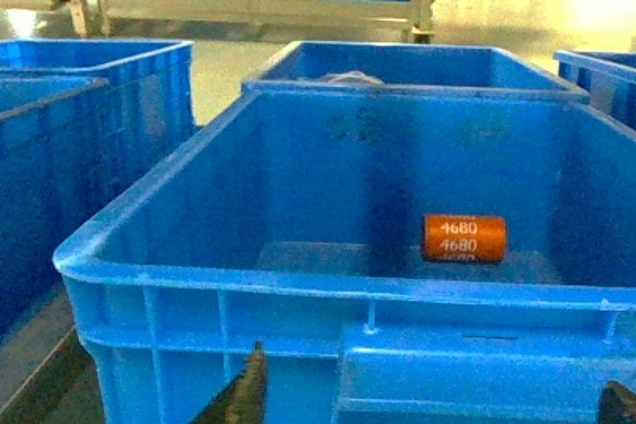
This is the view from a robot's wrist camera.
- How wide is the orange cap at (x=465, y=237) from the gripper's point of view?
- Roughly 1.8 inches
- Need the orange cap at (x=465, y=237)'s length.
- Roughly 3.2 inches
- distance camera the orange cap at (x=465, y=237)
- Roughly 23.4 inches
